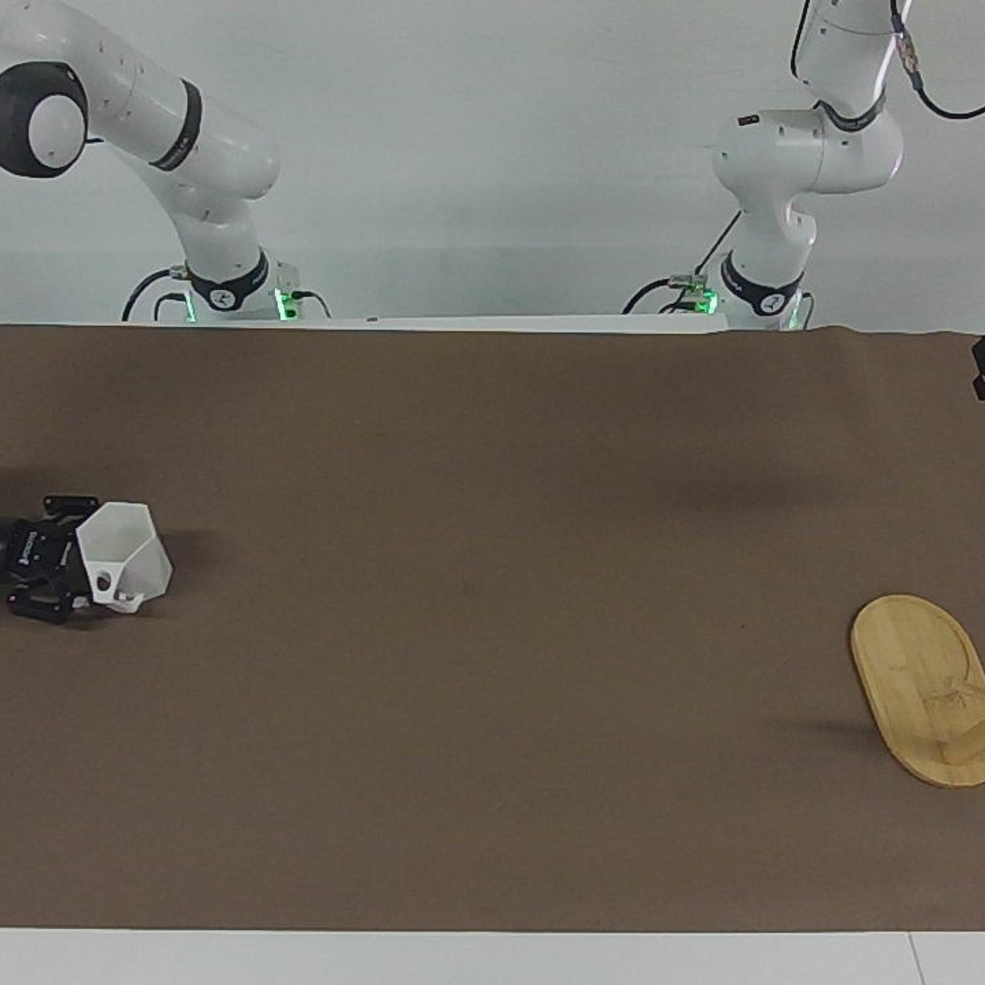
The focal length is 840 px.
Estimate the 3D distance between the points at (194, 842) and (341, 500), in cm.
42.5
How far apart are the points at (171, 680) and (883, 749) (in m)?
0.77
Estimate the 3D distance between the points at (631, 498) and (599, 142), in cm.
94.4
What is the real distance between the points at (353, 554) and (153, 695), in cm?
26.8
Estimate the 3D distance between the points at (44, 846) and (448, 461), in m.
0.61
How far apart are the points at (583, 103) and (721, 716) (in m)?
1.22
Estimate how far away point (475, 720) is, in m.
0.90
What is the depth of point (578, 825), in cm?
84.0
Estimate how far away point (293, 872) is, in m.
0.81
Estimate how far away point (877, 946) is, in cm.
77.7
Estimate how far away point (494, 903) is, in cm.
79.2
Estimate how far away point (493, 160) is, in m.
1.71
